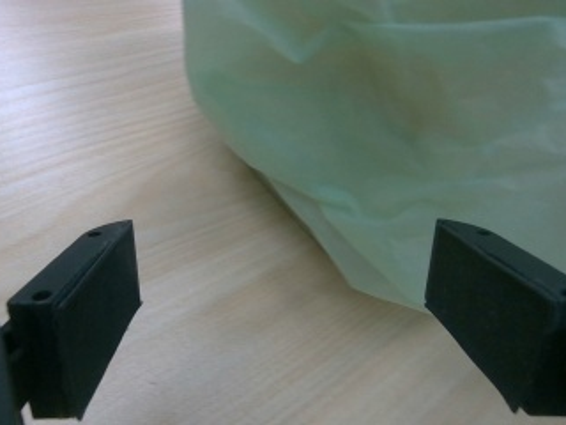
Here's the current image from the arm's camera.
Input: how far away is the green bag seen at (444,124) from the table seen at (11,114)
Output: 8.6 inches
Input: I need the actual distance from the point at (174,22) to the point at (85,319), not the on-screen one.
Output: 11.4 inches
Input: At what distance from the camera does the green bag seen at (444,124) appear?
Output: 4.5 inches
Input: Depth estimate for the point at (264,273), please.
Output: 6.8 inches
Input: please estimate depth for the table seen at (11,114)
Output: 7.9 inches
